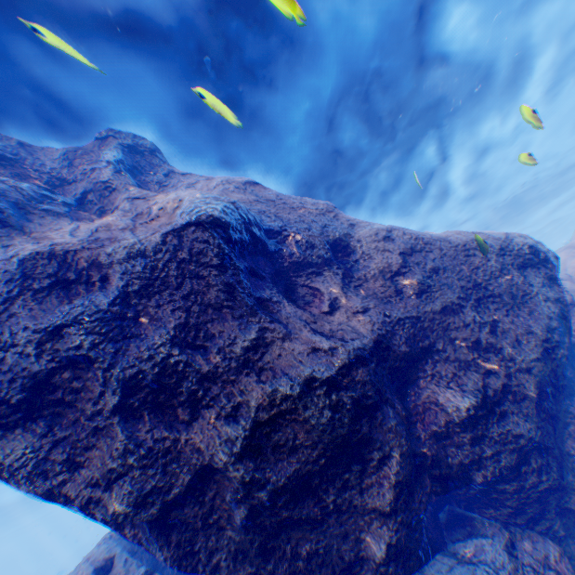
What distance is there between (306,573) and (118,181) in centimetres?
658

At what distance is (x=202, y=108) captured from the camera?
277 inches

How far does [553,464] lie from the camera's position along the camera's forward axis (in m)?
4.36

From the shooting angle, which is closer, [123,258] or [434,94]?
[123,258]

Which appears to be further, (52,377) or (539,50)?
(539,50)

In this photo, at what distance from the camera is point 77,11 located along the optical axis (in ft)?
16.0

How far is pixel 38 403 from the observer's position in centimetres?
319

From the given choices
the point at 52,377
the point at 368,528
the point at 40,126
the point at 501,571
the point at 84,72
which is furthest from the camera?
the point at 40,126

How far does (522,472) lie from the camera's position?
4158 mm

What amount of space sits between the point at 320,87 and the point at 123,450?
898cm

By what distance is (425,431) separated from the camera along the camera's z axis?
4.17m

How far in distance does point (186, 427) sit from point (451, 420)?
347 centimetres

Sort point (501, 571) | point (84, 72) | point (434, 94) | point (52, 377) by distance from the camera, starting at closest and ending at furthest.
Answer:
point (52, 377), point (501, 571), point (84, 72), point (434, 94)

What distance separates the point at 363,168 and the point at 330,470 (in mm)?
10946

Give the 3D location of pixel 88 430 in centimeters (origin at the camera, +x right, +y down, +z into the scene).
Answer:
(-214, 154, 323)

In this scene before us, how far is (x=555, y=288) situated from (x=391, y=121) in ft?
25.1

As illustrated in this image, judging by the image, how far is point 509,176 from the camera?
19.1m

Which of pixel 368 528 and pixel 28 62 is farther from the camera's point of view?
pixel 28 62

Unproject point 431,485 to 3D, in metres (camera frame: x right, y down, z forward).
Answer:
(1.92, 2.63, 3.97)

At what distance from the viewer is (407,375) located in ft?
14.9

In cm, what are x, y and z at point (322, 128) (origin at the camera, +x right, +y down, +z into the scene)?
(109, -492, 914)

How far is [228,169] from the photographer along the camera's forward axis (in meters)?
8.85

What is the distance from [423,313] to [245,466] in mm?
3401
